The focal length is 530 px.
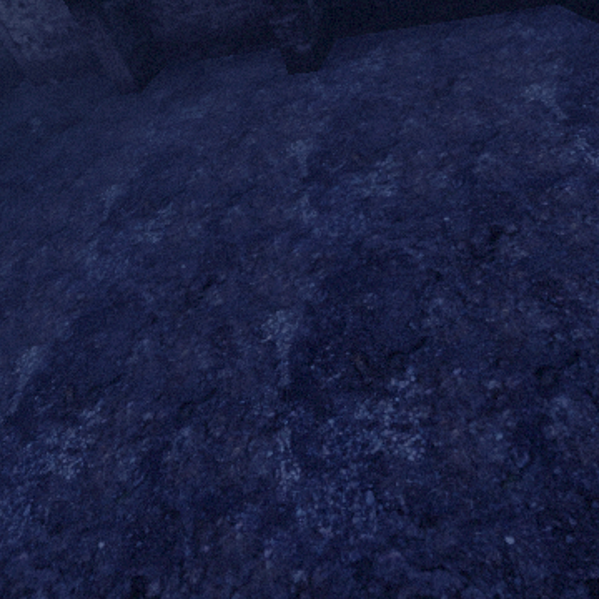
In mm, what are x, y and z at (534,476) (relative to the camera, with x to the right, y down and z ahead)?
(1713, 1270, 4103)

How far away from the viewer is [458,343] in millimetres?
4975

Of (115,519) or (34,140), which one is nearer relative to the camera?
(115,519)

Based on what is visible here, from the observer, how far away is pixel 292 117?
8.52 meters

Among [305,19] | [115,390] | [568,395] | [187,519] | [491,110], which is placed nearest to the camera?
[568,395]

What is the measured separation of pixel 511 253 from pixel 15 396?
228 inches

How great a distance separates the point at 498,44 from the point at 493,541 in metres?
7.18

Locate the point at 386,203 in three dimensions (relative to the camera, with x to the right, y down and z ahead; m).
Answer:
(1.06, -1.20, 6.48)

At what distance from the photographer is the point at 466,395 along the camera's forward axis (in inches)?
183

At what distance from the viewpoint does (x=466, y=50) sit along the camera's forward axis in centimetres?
819

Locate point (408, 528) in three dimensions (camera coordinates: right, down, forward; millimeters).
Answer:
(794, 1664, 4140)

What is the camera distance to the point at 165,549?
459 cm

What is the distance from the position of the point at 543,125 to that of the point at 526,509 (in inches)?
183

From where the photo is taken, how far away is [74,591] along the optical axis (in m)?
4.60

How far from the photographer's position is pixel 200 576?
14.3ft

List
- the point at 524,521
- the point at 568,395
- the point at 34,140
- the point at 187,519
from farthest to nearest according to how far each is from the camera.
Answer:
the point at 34,140 → the point at 187,519 → the point at 568,395 → the point at 524,521

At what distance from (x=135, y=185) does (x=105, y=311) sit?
2794 mm

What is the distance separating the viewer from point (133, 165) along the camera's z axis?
9132 millimetres

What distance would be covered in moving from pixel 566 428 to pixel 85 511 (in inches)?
165

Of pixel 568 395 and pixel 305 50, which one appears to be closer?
pixel 568 395

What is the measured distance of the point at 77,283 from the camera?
7.38m

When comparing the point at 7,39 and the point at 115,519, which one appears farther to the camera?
the point at 7,39

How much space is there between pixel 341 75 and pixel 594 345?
248 inches
